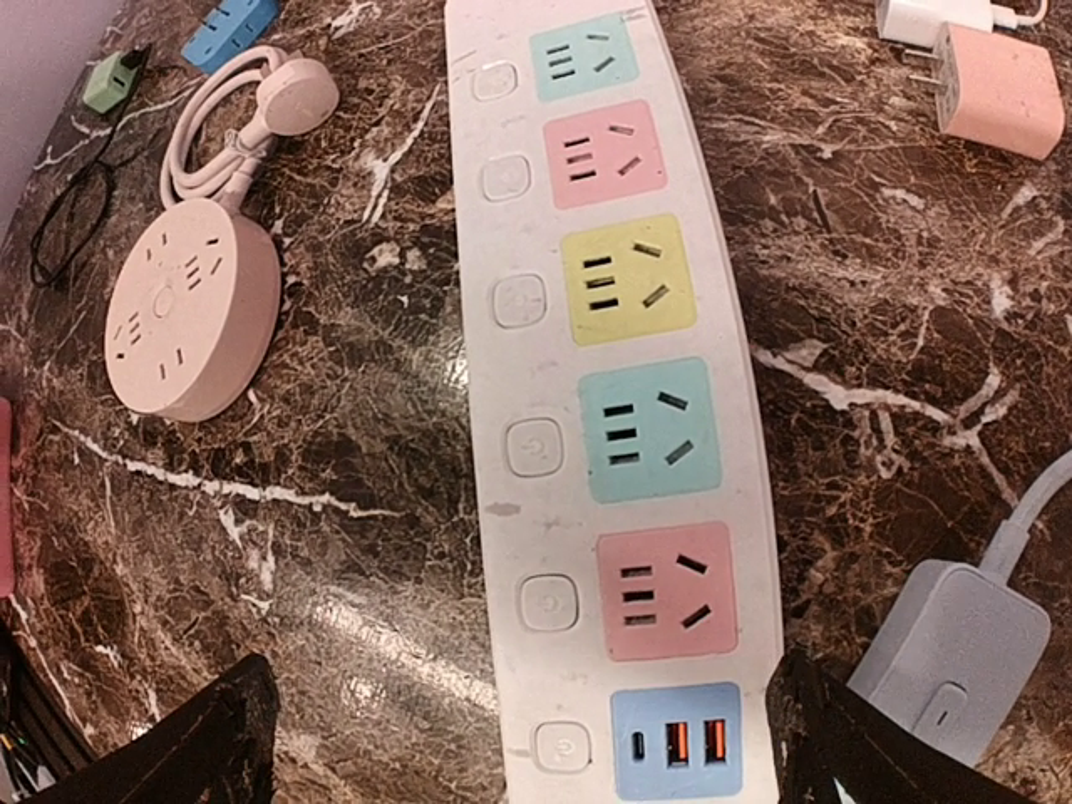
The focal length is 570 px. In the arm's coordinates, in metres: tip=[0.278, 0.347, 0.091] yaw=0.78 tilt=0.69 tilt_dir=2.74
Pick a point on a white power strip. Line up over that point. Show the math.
White power strip: at (623, 486)
Going straight down, the gripper lands at: (580, 637)
Gap right in the image ~ 0.011 m
Gap up in the image ~ 0.040 m
Image right, in the arm's axes = (cos(yaw), sin(yaw)) = (cos(0.78), sin(0.78)) = (0.711, 0.703)
Image up, in the arm's axes = (-sin(yaw), cos(yaw)) = (-0.703, 0.711)
Move = gap right * image right + gap up * image up = 0.011 * (0.711, 0.703) + 0.040 * (-0.703, 0.711) = (-0.020, 0.036) m
Goal = tip + move = (0.278, 0.347) + (-0.020, 0.036) = (0.258, 0.383) m
Distance to move = sqrt((-0.020)**2 + 0.036**2) = 0.041 m
Lined up already (within 0.02 m)? 0.041 >= 0.02, so no
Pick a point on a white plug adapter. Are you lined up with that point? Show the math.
White plug adapter: at (947, 665)
Going straight down, the gripper lands at: (580, 637)
Gap right in the image ~ 0.100 m
Gap up in the image ~ -0.013 m
Image right, in the arm's axes = (cos(yaw), sin(yaw)) = (cos(0.78), sin(0.78)) = (0.711, 0.703)
Image up, in the arm's axes = (-sin(yaw), cos(yaw)) = (-0.703, 0.711)
Move = gap right * image right + gap up * image up = 0.100 * (0.711, 0.703) + (-0.013) * (-0.703, 0.711) = (0.080, 0.061) m
Goal = tip + move = (0.278, 0.347) + (0.080, 0.061) = (0.358, 0.408) m
Distance to move = sqrt(0.080**2 + 0.061**2) = 0.101 m
Lined up (within 0.02 m)? 0.101 >= 0.02, so no
